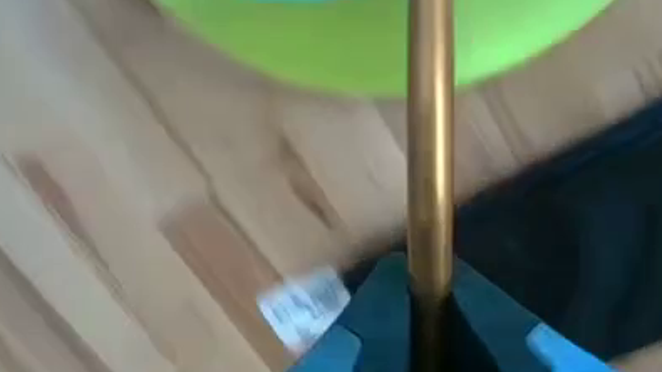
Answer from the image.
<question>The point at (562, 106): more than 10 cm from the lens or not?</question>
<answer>Yes</answer>
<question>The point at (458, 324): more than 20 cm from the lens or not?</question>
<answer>No</answer>
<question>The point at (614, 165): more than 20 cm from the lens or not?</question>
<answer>Yes</answer>
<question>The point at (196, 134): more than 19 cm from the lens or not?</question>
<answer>Yes</answer>
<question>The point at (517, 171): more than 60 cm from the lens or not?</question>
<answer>No</answer>
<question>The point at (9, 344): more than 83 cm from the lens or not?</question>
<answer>No</answer>
